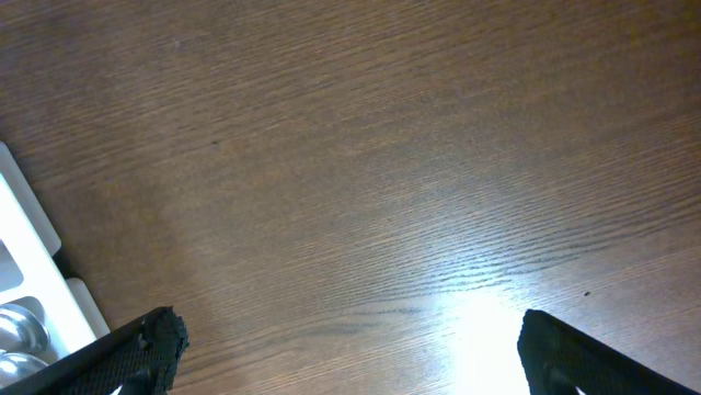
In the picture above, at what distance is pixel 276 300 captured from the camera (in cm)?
27.1

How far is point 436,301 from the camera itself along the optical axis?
11.06 inches

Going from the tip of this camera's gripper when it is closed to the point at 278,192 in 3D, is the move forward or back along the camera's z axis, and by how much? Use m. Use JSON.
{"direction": "forward", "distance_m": 0.159}

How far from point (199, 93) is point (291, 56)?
0.07 metres

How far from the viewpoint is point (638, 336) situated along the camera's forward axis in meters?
0.30

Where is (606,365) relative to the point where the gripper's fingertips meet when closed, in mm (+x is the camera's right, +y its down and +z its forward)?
(48, -4, -30)

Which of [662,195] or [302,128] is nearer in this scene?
[302,128]

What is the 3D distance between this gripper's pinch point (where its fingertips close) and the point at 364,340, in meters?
0.21

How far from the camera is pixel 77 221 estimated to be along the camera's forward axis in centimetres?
24.8

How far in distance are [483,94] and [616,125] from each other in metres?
0.11

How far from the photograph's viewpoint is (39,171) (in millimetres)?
239

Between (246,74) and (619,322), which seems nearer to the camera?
(246,74)

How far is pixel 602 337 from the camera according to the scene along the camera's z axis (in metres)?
0.30

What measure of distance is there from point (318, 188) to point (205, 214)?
83 millimetres

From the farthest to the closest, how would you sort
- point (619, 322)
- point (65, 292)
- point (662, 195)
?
point (619, 322) > point (662, 195) > point (65, 292)

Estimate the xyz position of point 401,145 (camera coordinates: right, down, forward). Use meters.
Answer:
(0.038, -0.036, 0.253)

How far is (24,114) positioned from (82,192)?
60 millimetres

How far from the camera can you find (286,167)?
0.820 ft

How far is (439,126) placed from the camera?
25.2 centimetres

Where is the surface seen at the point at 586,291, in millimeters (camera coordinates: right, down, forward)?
(197, 78, 289)

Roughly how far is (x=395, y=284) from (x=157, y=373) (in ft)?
0.69

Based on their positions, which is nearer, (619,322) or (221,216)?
(221,216)

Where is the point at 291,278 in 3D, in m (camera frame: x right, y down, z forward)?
(-0.042, 0.062, 0.268)

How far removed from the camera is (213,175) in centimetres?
24.8

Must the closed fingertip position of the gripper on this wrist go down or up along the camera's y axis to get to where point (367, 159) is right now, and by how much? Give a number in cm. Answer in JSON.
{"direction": "up", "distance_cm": 6.1}

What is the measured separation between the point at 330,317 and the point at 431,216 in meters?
0.11

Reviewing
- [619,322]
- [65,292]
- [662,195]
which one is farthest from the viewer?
[619,322]
